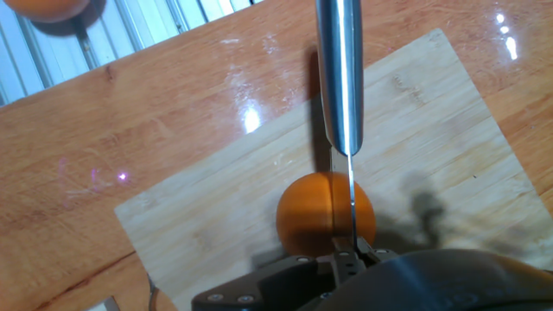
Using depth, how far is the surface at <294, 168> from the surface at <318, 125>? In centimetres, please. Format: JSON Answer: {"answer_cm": 4.4}
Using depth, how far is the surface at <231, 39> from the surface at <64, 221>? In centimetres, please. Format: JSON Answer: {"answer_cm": 22.7}
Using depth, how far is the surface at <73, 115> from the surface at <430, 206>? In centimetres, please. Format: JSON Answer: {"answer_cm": 33.4}
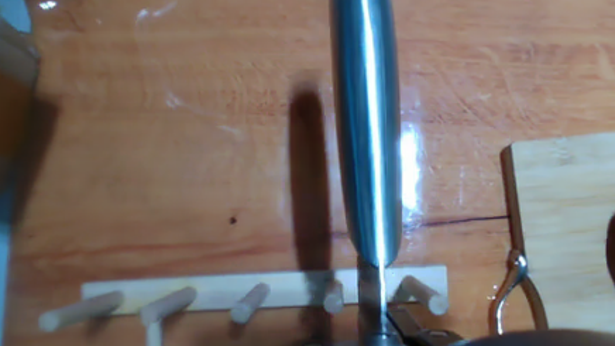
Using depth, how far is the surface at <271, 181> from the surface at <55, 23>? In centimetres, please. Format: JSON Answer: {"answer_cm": 17.5}
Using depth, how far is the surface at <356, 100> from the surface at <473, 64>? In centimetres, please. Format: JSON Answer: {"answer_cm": 22.1}
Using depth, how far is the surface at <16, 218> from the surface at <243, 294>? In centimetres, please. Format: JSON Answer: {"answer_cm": 15.1}
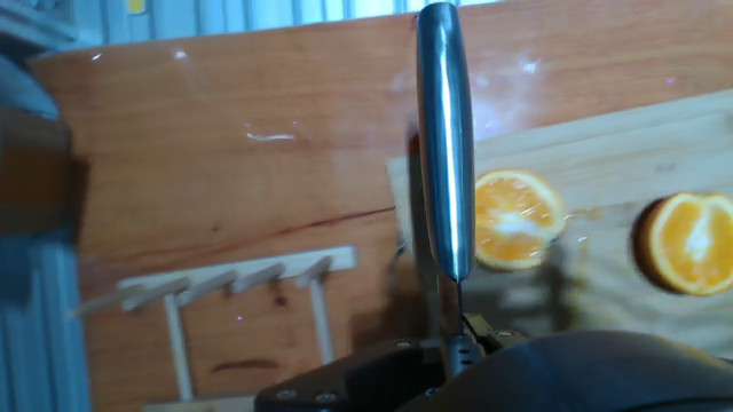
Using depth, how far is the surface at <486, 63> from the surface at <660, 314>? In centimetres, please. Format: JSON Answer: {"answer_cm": 24.8}
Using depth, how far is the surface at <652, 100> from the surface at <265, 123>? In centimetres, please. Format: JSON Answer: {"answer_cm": 32.8}
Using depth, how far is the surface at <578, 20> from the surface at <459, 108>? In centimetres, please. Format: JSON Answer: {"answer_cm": 29.5}
